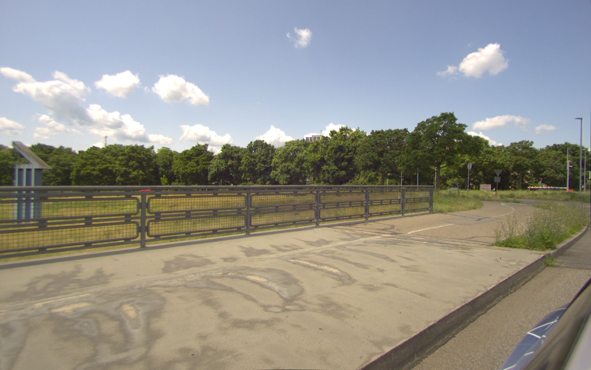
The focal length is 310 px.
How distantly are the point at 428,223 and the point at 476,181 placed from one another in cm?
8163

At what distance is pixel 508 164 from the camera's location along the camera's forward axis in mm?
68532

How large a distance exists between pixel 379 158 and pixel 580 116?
2288 cm

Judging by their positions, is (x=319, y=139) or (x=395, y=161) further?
(x=319, y=139)

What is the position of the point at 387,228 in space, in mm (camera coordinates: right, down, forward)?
(2489, 1176, 7905)

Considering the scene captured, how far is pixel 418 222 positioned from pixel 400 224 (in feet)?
2.68

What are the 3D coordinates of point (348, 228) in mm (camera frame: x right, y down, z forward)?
(1438, 1145, 7759)

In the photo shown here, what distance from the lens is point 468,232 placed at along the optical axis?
7931mm

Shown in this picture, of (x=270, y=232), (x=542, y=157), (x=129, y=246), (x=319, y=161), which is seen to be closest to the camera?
(x=270, y=232)

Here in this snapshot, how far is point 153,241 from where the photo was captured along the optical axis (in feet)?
83.4

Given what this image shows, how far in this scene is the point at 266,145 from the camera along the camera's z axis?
76.8 metres

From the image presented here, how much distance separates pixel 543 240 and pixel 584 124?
37.7m

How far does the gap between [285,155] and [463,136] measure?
120 feet

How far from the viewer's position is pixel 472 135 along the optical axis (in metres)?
35.6

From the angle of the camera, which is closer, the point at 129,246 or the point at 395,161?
the point at 129,246

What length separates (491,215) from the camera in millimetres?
12204

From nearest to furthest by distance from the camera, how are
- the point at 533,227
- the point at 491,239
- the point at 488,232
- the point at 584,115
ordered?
the point at 533,227 < the point at 491,239 < the point at 488,232 < the point at 584,115

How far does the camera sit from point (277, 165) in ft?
226

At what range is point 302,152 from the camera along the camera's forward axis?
215 feet

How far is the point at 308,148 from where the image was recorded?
60.4m

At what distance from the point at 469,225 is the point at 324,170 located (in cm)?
5076

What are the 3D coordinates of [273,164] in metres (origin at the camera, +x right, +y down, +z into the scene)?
(-4.10, -3.80, 70.82)

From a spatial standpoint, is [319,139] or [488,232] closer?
[488,232]
